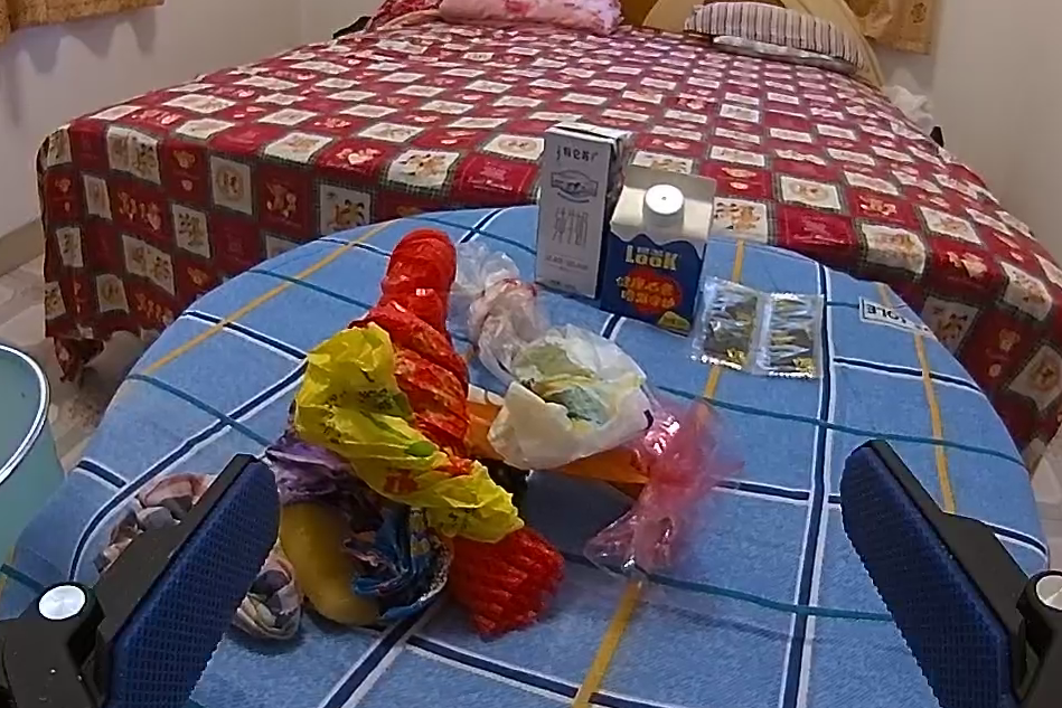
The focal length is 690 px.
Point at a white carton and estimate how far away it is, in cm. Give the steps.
Location: (578, 226)
Endpoints: (536, 198), (610, 217)
Apparent size = √((610 - 536)² + (217 - 198)²) = 76 px
Physical size ≈ 5.9 cm
Distance from the camera = focal length · physical size / apparent size = 690 · 5.9 / 76 = 53.6 cm
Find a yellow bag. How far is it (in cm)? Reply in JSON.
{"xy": [385, 422], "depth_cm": 24.6}
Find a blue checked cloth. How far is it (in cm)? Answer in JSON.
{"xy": [676, 701], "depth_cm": 22.4}
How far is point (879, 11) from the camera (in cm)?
230.7
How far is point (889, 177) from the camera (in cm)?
93.6
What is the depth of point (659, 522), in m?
0.28
